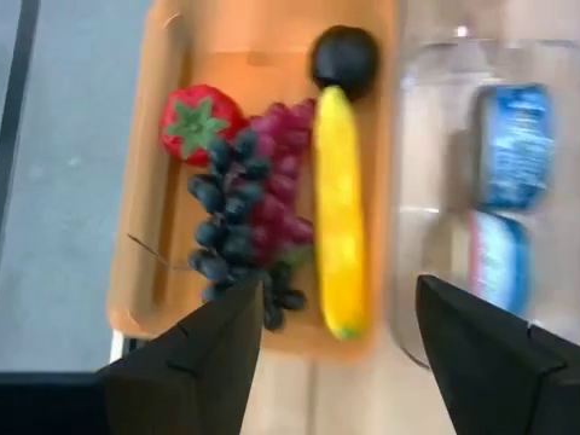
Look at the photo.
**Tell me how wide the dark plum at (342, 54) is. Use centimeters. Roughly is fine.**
I'd say 5 centimeters.

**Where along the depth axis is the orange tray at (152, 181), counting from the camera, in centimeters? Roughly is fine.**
The camera is 31 centimeters from the orange tray at (152, 181).

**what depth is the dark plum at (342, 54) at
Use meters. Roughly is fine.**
It's 0.28 meters away.

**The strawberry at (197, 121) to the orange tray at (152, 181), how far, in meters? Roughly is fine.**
Around 0.06 meters, point to point.

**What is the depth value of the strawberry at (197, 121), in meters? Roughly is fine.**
That's 0.28 meters.

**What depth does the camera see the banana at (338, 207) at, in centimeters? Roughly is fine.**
About 28 centimeters from the camera.

